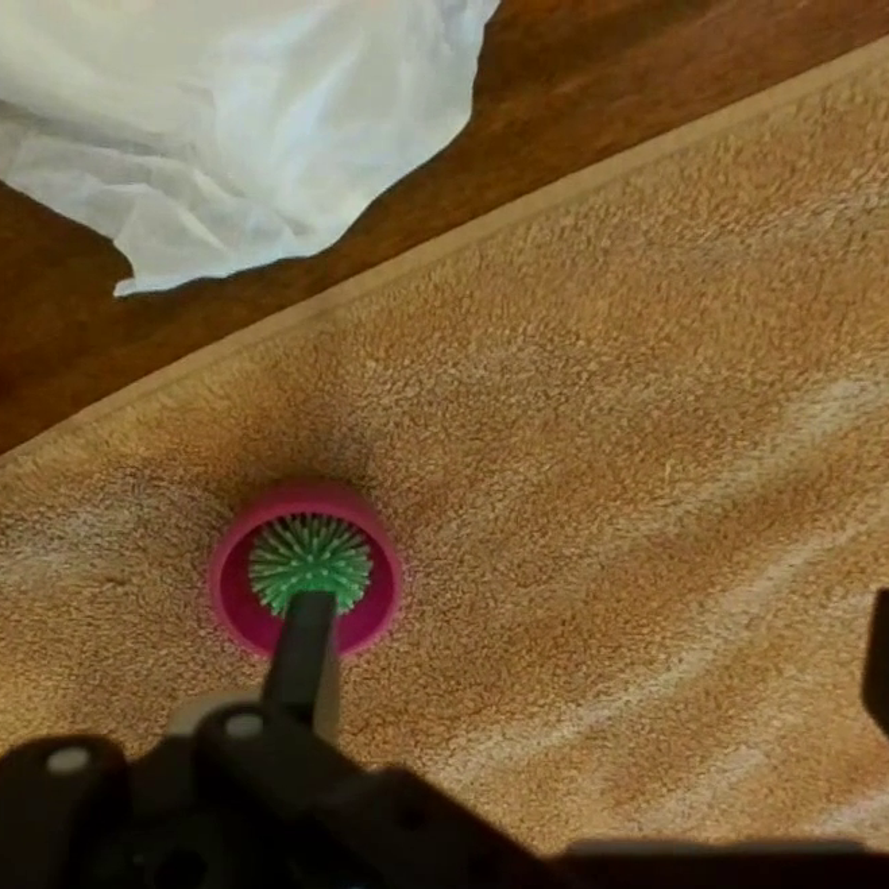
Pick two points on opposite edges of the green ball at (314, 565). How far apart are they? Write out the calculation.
Real size: about 3.8 cm
Endpoints: (249, 569), (371, 563)
Size in the image = sqrt((371 - 249)^2 + (569 - 563)^2) = 122 px
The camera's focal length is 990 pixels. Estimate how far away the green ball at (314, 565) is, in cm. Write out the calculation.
Depth = focal length * real size / size in the image = 990 * 3.8 / 122 = 30.8 cm
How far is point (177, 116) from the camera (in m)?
0.233
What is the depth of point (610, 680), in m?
0.370
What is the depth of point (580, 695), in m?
0.373
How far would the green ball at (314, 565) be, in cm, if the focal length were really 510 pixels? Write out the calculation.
Depth = focal length * real size / size in the image = 510 * 3.8 / 122 = 15.9 cm
